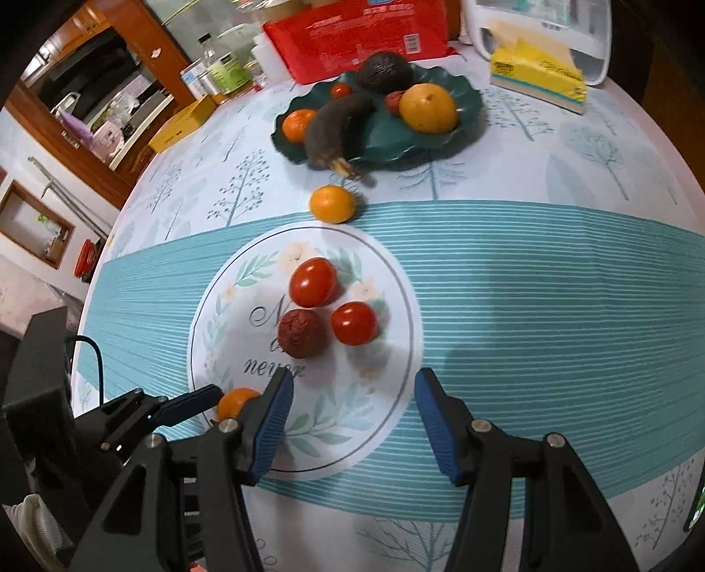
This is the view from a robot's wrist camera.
Edge to edge, the tomatoes @ [313, 281] spans 35 mm.
From the lens, the plate @ [467, 106] is about 204 mm away.
The tomatoes @ [313, 281] has a depth from the camera of 169 mm.
